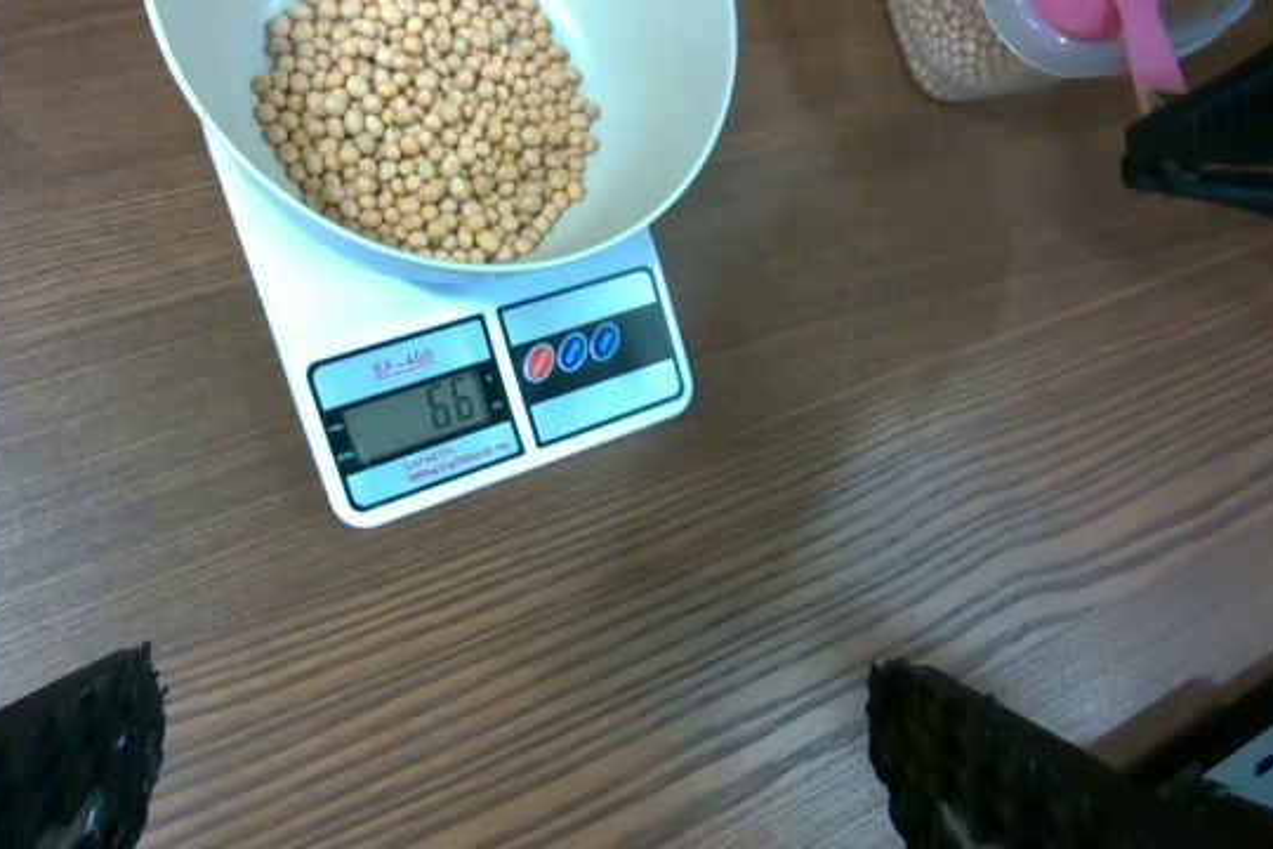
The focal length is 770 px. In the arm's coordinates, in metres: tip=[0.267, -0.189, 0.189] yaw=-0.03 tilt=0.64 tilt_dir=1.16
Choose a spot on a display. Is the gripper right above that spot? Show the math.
Display: at (425, 413)
Spot straight below the gripper: (390, 581)
Error right in the image ≈ 0.009 m
Error up in the image ≈ 0.062 m
Image right, in the arm's axes = (cos(yaw), sin(yaw)) = (cos(-0.03), sin(-0.03)) = (1.000, -0.030)
Image up, in the arm's axes = (-sin(yaw), cos(yaw)) = (0.030, 1.000)
Move = error right * image right + error up * image up = 0.009 * (1.000, -0.030) + 0.062 * (0.030, 1.000) = (0.011, 0.062) m
Goal = tip + move = (0.267, -0.189) + (0.011, 0.062) = (0.278, -0.127) m
Distance to move = sqrt(0.011^2 + 0.062^2) = 0.063 m
Lined up (within 0.02 m)? 0.063 >= 0.02, so no
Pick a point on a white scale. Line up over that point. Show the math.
White scale: at (463, 380)
Spot straight below the gripper: (390, 581)
Error right in the image ≈ 0.023 m
Error up in the image ≈ 0.075 m
Image right, in the arm's axes = (cos(yaw), sin(yaw)) = (cos(-0.03), sin(-0.03)) = (1.000, -0.030)
Image up, in the arm's axes = (-sin(yaw), cos(yaw)) = (0.030, 1.000)
Move = error right * image right + error up * image up = 0.023 * (1.000, -0.030) + 0.075 * (0.030, 1.000) = (0.025, 0.074) m
Goal = tip + move = (0.267, -0.189) + (0.025, 0.074) = (0.292, -0.115) m
Distance to move = sqrt(0.025^2 + 0.074^2) = 0.078 m
Already lined up (within 0.02 m)? 0.078 >= 0.02, so no
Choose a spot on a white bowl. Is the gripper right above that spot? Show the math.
White bowl: at (651, 45)
Spot straight below the gripper: (390, 581)
Error right in the image ≈ 0.078 m
Error up in the image ≈ 0.189 m
Image right, in the arm's axes = (cos(yaw), sin(yaw)) = (cos(-0.03), sin(-0.03)) = (1.000, -0.030)
Image up, in the arm's axes = (-sin(yaw), cos(yaw)) = (0.030, 1.000)
Move = error right * image right + error up * image up = 0.078 * (1.000, -0.030) + 0.189 * (0.030, 1.000) = (0.084, 0.187) m
Goal = tip + move = (0.267, -0.189) + (0.084, 0.187) = (0.351, -0.002) m
Distance to move = sqrt(0.084^2 + 0.187^2) = 0.205 m
Lined up (within 0.02 m)? 0.205 >= 0.02, so no
